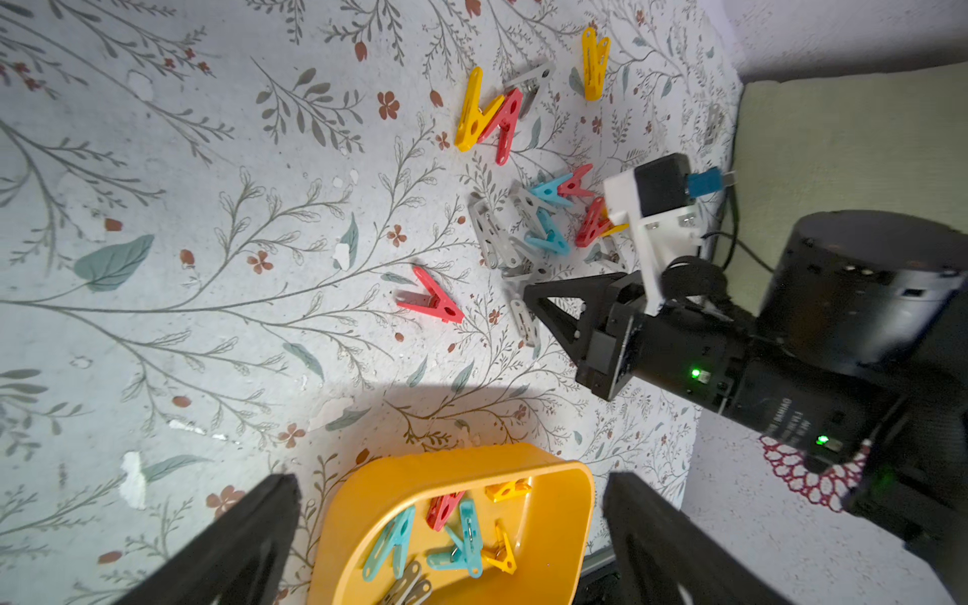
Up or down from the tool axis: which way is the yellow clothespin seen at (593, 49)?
Up

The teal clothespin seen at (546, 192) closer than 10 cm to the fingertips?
No

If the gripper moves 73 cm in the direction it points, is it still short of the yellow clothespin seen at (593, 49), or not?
No

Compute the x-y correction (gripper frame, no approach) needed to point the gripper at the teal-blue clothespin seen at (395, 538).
Left: 4.7 cm, down: 16.8 cm

